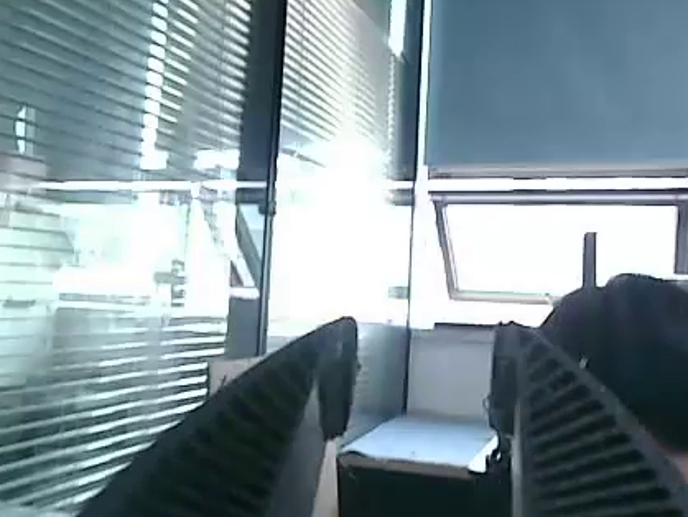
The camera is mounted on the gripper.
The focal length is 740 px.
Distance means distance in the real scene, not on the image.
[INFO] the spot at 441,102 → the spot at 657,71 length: 61 cm
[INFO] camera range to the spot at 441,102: 215 cm
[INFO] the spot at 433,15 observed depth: 215 cm
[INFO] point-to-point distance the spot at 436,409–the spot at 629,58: 111 cm
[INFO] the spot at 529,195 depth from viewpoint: 213 cm
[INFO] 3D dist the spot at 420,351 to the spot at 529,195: 55 cm
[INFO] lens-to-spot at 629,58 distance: 196 cm
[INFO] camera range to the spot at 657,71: 193 cm
